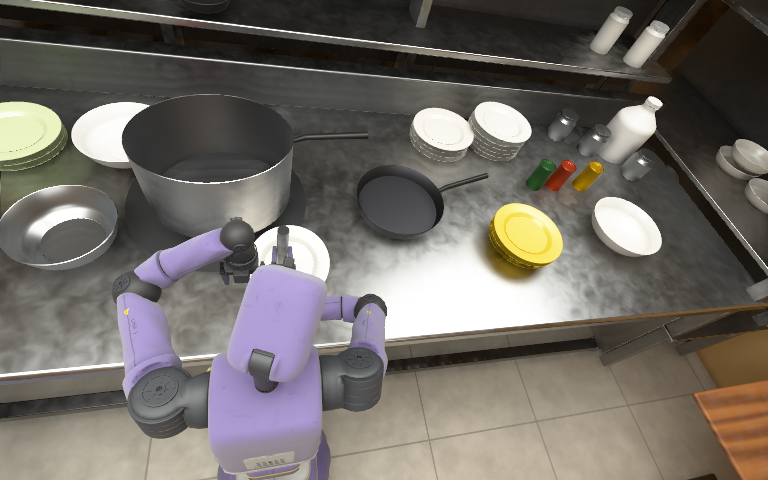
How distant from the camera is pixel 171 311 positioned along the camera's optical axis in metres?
1.02

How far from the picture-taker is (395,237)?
1.30 metres

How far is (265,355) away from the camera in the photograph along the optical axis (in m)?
0.51

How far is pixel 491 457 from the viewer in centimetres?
183.5

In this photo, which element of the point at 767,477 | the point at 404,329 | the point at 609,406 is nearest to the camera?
the point at 404,329

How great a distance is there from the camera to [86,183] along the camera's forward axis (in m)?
1.18

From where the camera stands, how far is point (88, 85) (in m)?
1.36

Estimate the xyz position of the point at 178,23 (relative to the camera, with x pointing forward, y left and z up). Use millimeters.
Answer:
(1251, 673, 710)

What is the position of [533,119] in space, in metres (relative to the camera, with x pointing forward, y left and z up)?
(1.864, -0.730, 0.589)

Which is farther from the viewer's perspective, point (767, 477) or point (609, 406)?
point (609, 406)

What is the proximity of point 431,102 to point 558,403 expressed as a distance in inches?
67.02

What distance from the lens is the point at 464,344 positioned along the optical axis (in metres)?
2.14

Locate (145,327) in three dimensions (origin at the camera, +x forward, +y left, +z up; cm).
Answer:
(67.3, 42.1, -15.4)

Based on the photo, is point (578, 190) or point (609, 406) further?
point (609, 406)

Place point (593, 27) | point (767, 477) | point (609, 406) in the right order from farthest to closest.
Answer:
point (609, 406) → point (593, 27) → point (767, 477)

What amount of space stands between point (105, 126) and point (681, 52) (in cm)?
324.5

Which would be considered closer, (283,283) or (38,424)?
(283,283)

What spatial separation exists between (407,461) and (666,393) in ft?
5.35

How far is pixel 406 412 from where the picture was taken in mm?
1866

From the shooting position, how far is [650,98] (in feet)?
5.46

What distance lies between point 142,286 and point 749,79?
2.87m

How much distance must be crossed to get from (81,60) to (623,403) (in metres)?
2.94

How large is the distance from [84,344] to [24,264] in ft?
0.97
